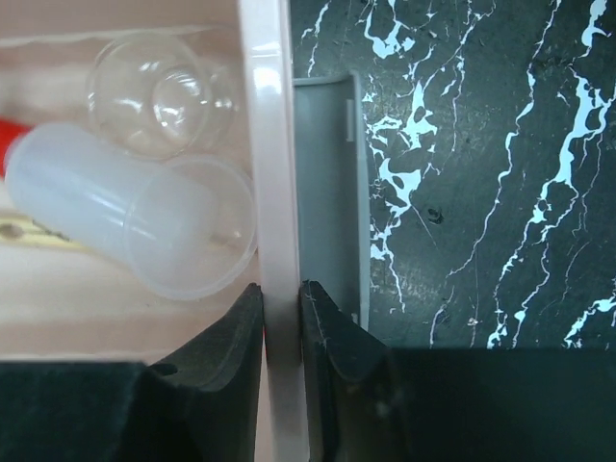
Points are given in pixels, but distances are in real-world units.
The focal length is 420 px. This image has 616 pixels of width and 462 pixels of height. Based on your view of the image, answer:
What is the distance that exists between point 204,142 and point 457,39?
0.162 meters

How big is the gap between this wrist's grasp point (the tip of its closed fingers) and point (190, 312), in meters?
0.146

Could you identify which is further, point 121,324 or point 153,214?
point 121,324

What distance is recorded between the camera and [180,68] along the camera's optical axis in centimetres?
24.1

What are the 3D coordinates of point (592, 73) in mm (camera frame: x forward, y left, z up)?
(257, -170, 94)

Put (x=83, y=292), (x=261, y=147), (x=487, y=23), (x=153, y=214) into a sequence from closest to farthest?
1. (x=261, y=147)
2. (x=153, y=214)
3. (x=487, y=23)
4. (x=83, y=292)

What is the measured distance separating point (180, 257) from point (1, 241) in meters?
0.139

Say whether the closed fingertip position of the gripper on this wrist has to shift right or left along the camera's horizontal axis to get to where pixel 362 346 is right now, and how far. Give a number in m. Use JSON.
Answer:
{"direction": "right", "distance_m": 0.020}

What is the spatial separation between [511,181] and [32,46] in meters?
0.307

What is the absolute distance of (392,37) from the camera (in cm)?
25.0

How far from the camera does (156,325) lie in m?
0.273

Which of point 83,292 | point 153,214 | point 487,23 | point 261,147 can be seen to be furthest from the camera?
point 83,292

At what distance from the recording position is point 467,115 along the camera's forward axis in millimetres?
261

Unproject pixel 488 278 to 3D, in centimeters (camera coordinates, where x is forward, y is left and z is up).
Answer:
(28.4, -12.1, -3.2)

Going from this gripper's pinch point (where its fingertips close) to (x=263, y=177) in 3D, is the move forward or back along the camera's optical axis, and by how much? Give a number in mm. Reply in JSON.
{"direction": "back", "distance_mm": 25}

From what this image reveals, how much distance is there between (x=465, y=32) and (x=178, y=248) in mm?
207

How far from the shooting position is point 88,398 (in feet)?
0.102

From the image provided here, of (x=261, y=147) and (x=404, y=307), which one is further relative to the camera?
(x=404, y=307)

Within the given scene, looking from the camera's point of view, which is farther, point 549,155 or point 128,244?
point 549,155

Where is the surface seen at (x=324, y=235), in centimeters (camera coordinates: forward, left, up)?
(27.6, -1.1, -0.3)

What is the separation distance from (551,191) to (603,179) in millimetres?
33

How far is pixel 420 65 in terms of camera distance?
10.00 inches

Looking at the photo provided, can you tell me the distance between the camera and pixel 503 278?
285 millimetres

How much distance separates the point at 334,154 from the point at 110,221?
0.455 feet

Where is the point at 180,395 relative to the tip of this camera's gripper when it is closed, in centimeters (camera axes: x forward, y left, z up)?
(-10.5, 0.5, 0.3)

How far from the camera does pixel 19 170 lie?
211 mm

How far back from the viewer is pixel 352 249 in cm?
27.8
